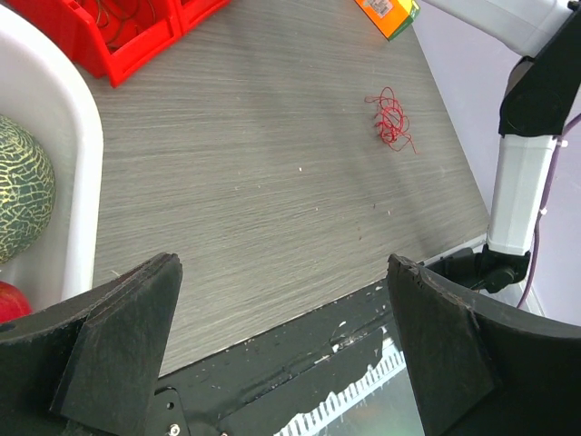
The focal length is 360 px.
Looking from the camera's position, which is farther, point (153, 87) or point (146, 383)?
point (153, 87)

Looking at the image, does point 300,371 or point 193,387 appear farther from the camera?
point 300,371

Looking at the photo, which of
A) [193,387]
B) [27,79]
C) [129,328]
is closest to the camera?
[129,328]

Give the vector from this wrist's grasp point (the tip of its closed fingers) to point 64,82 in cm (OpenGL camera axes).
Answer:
(-13.9, 10.5, -7.2)

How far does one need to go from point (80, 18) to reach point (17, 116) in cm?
12.2

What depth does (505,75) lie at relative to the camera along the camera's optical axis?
0.778m

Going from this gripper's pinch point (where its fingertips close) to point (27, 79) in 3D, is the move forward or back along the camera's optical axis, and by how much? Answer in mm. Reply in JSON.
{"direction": "forward", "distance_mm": 80}

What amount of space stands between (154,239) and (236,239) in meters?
0.094

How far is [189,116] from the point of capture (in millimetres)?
435

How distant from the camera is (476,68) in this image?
820 mm

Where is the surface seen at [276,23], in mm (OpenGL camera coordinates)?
(-24, 323, -581)

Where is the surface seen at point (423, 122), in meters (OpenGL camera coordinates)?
(0.285, 0.211, -0.766)

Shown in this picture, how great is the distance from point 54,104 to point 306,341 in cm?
35.0

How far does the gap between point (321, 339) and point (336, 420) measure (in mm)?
95

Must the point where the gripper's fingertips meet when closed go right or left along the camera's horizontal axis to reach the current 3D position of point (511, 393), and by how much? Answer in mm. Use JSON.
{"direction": "right", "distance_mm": 46}

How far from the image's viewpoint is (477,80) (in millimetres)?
820

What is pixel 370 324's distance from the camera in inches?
19.88

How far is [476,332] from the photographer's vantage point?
0.264ft

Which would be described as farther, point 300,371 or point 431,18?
point 431,18

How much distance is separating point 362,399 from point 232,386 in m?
0.187

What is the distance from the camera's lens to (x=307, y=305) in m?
0.453

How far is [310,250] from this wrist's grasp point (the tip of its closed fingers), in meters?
0.335

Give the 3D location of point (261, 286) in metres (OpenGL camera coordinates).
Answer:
(-0.035, -0.079, -0.424)

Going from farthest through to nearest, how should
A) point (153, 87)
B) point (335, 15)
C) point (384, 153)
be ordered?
point (335, 15) > point (384, 153) > point (153, 87)

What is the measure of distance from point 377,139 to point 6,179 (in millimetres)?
555

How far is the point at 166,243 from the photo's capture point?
0.374m

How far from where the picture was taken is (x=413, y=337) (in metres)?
0.120
